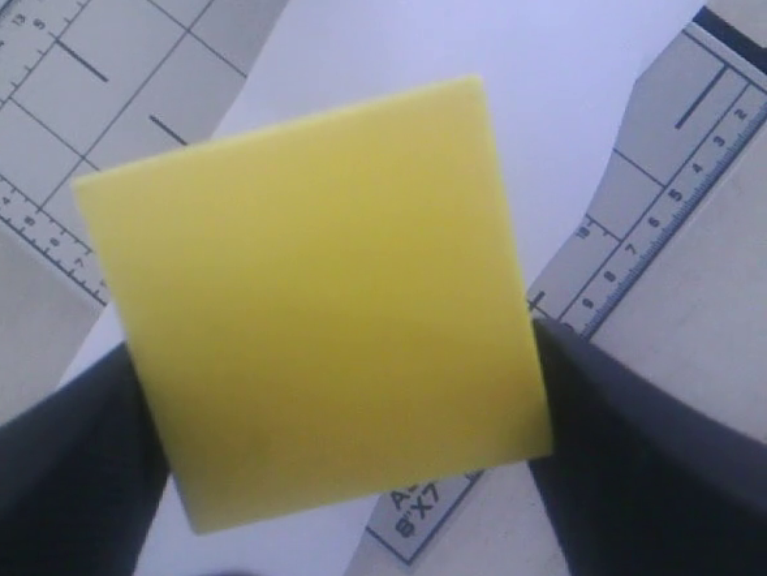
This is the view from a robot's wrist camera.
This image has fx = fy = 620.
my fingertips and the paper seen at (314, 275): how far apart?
approx 3.3 cm
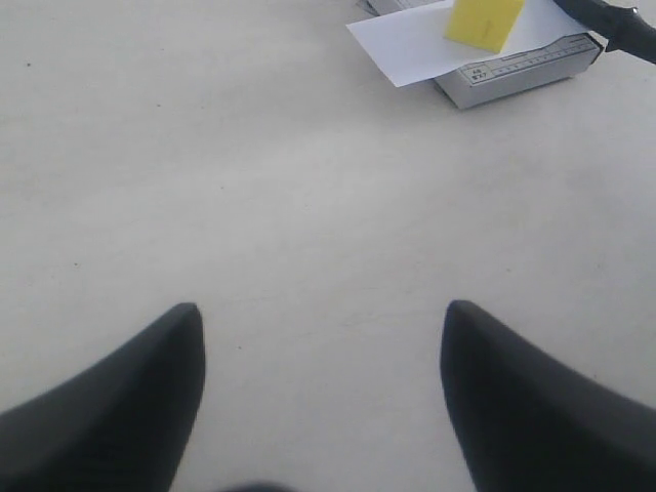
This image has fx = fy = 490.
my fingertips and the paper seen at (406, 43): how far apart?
approx 44.6 cm
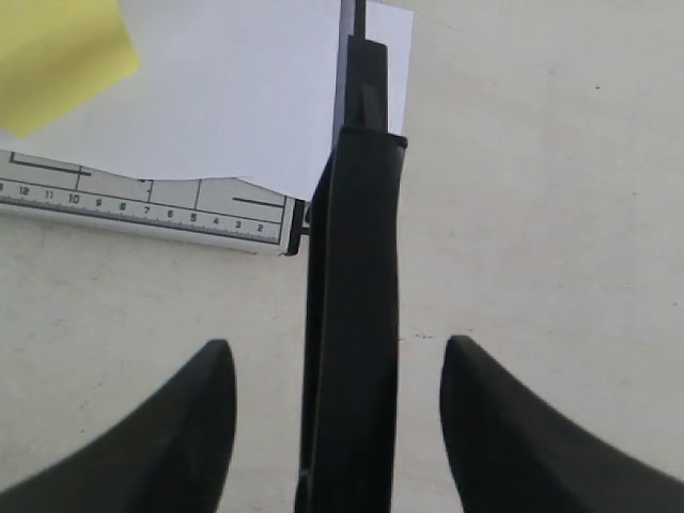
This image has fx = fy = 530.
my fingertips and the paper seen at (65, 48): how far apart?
approx 15.8 cm
